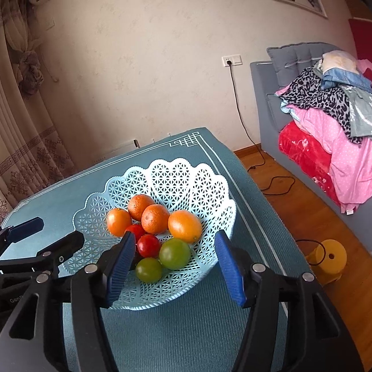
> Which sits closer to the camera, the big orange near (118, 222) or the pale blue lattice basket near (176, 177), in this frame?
the big orange
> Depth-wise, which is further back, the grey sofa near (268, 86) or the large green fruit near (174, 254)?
the grey sofa
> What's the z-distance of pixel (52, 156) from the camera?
around 106.6cm
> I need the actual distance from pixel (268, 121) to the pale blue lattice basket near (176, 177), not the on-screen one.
around 142.1cm
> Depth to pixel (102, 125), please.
around 122.9cm
